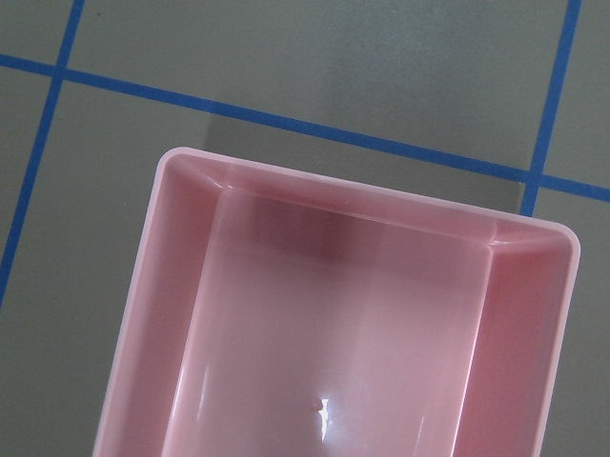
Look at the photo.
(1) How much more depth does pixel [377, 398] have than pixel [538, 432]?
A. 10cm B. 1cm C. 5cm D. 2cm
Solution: A
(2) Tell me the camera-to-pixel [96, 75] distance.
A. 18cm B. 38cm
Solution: B
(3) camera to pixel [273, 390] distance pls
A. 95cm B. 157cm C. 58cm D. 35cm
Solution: D
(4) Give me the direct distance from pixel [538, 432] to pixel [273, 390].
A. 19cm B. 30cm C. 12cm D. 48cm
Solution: A
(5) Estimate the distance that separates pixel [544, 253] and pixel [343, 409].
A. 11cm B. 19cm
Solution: B
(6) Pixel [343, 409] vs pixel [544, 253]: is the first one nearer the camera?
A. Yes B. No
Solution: B
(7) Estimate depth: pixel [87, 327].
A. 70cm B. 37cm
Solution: B
